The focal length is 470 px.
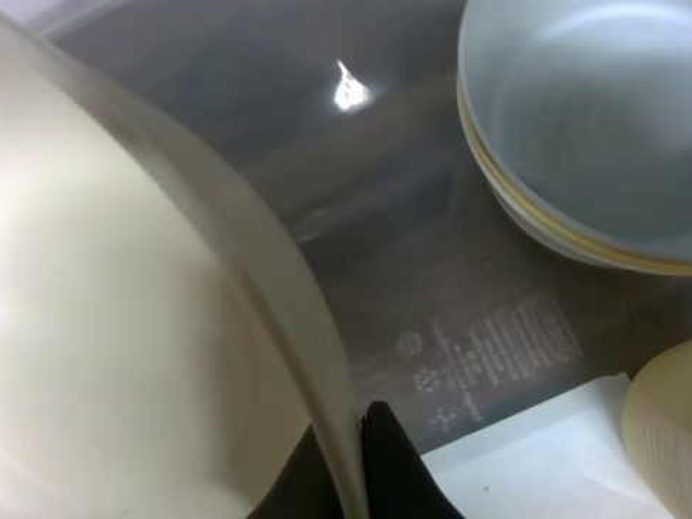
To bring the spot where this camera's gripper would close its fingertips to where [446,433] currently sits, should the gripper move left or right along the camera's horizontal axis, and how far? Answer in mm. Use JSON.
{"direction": "right", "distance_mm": 39}

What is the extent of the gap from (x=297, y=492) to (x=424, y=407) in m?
0.127

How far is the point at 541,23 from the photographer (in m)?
0.166

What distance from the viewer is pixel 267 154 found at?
219 mm

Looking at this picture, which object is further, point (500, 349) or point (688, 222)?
point (500, 349)

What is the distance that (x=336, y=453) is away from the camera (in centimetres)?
7.1

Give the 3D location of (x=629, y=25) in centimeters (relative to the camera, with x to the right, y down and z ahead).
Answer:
(10.0, -8.3, 16.4)

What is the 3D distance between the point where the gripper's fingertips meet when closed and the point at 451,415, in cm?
9.5

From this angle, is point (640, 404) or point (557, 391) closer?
point (640, 404)

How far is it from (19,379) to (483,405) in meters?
0.163

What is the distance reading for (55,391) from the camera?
0.156 m

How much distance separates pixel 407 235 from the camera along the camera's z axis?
0.197m

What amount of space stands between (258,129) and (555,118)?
130mm

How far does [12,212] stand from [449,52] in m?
0.183

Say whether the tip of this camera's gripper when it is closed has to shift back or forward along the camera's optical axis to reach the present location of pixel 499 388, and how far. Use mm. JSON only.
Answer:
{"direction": "forward", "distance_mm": 80}

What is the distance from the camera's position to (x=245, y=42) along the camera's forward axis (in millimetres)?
236

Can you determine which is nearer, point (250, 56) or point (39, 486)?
point (39, 486)

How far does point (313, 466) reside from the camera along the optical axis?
0.067 meters

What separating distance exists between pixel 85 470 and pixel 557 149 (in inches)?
7.83

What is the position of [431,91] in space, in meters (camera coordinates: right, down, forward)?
(0.038, -0.075, 0.209)

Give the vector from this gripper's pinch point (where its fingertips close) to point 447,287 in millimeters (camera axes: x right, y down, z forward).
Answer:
(42, -23, 94)

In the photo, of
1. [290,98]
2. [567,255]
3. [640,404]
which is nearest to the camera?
[640,404]

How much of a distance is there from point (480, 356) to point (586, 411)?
4.0 centimetres

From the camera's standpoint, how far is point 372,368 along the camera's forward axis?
7.35 inches

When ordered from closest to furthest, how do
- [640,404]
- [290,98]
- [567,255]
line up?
1. [640,404]
2. [567,255]
3. [290,98]

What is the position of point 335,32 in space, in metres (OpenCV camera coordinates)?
(-0.005, -0.111, 0.228)

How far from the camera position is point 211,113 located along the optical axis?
0.230 meters
